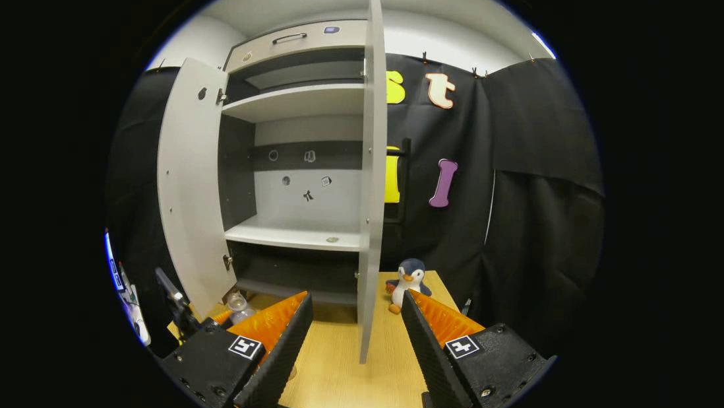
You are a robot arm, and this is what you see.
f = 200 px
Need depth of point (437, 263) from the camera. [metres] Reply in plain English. Measured from the camera, point (437, 263) is 1.079 m away.
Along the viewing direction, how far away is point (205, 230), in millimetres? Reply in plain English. The camera sees point (205, 230) at a depth of 434 mm.
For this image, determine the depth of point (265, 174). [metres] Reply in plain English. The estimated depth of point (265, 174) from the camera is 0.722 m.
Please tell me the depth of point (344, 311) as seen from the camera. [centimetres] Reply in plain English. The estimated depth of point (344, 311) from the camera is 60.0 cm.
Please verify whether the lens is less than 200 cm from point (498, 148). yes
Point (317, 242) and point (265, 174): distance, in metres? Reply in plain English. The 3D distance between point (317, 242) and point (265, 174) comes to 0.423 m.
